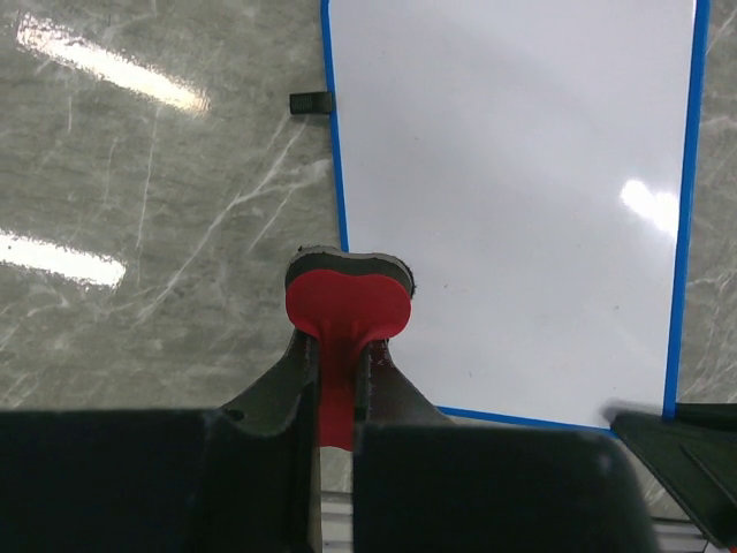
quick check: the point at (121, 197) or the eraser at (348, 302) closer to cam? eraser at (348, 302)
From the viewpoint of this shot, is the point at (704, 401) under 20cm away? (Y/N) N
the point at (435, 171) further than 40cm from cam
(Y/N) N
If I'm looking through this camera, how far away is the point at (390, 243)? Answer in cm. 31.8
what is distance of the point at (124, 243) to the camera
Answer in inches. 11.8
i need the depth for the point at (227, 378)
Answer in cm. 34.7
